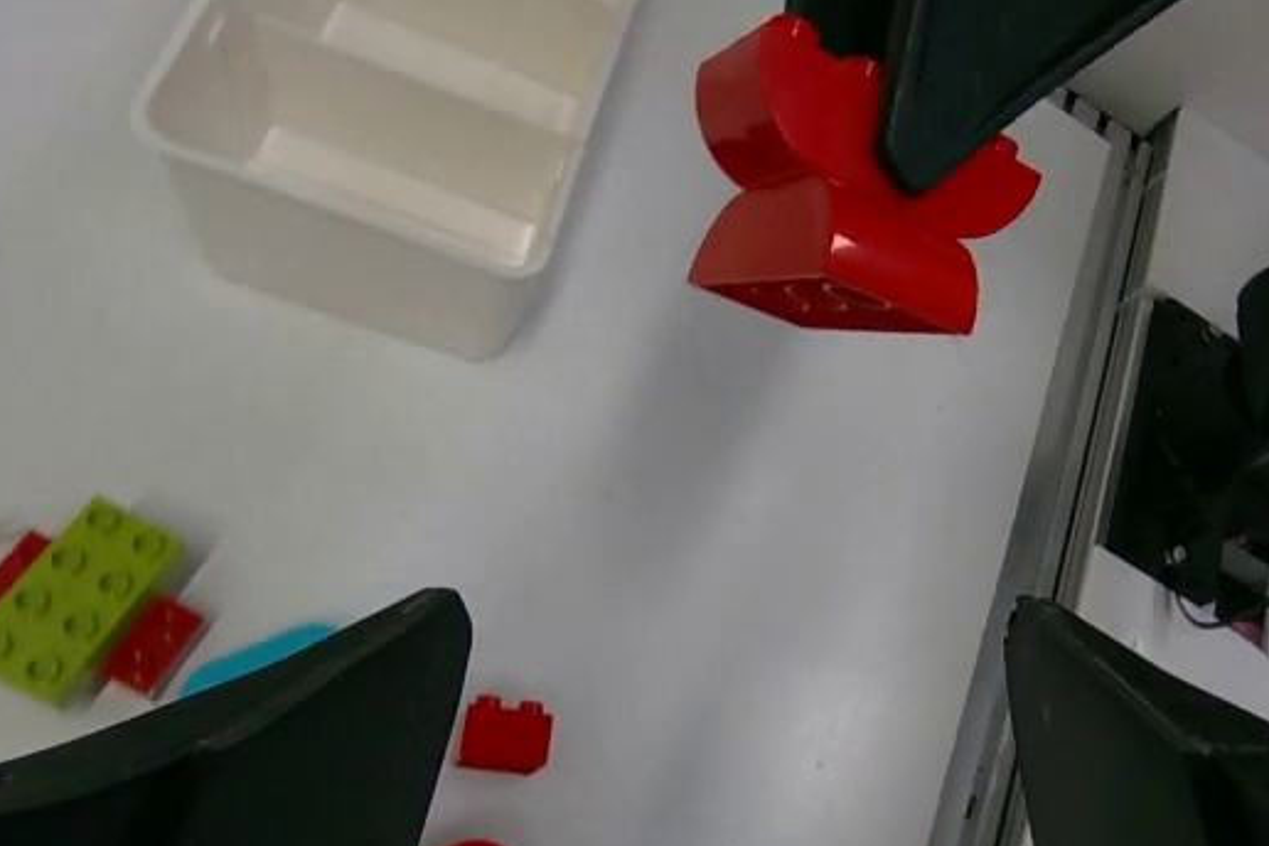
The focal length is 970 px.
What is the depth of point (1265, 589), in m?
0.55
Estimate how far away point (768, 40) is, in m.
0.16
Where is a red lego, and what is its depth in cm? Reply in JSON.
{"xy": [500, 739], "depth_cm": 34.9}
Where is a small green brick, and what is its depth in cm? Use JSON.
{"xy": [67, 608], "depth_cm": 30.4}
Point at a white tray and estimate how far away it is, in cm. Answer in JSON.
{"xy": [370, 99], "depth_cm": 40.5}
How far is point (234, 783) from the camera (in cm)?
8.8
